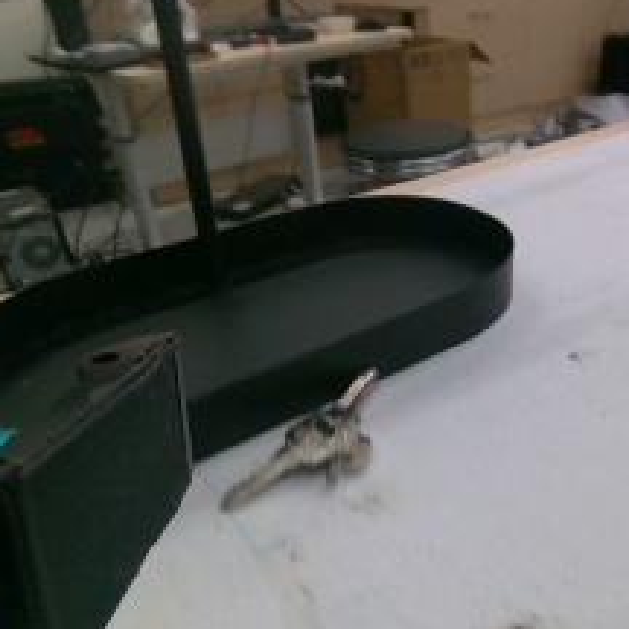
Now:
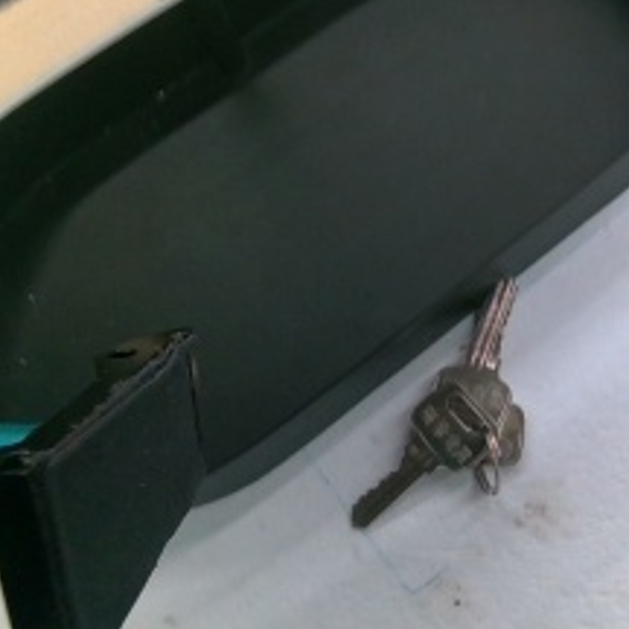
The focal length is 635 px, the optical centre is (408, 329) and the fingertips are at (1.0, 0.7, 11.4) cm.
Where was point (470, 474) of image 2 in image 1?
[323, 476]
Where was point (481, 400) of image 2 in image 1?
[339, 424]
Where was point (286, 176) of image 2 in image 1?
[234, 331]
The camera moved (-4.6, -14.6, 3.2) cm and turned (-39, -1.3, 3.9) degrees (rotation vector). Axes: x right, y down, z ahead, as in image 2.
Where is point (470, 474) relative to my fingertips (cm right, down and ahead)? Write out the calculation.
In image 1: (323, 476)
Lens distortion: small
With the camera's turn undone = (323, 476) rotated by (39, 1.3, -3.9) degrees = (327, 26)
Parallax in y = 26 − 474 = -448 px
Pixels from centre = 26 − 329 = -303 px
Depth = (focal length × move down − pixels from centre × move ahead) / parallax = (635 × (-14.6) − (-303) × 3.2) / (-448) = (-9271 − (-969.6)) / (-448) = -8301.4 / (-448) = 18.5 cm
Right of the camera = (x − centre x) × depth / focal length = (470 − 408) × 18.5 / 635 = 1.8 cm
Down from the camera = (y − centre y) × depth / focal length = (474 − 329) × 18.5 / 635 = 4.2 cm
From the fingertips = (right, down, depth) − fingertips = (1.8, 4.2, 18.5) − (1.0, 0.7, 11.4) = (0.8, 3.5, 7.1) cm
Would closing now pinch that exact spot? no
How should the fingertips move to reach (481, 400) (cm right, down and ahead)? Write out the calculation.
In image 1: (339, 424)
Lens distortion: small
With the camera's turn undone = (339, 424) rotated by (39, 1.3, -3.9) degrees = (336, -39)
Parallax in y = -39 − 400 = -439 px
Pixels from centre = -39 − 329 = -368 px
Depth = (focal length × move down − pixels from centre × move ahead) / parallax = (635 × (-14.6) − (-368) × 3.2) / (-439) = (-9271 − (-1177.6)) / (-439) = -8093.4 / (-439) = 18.4 cm
Right of the camera = (x − centre x) × depth / focal length = (481 − 408) × 18.4 / 635 = 2.1 cm
Down from the camera = (y − centre y) × depth / focal length = (400 − 329) × 18.4 / 635 = 2.1 cm
From the fingertips = (right, down, depth) − fingertips = (2.1, 2.1, 18.4) − (1.0, 0.7, 11.4) = (1.1, 1.4, 7.0) cm
Would closing now pinch that exact spot? no
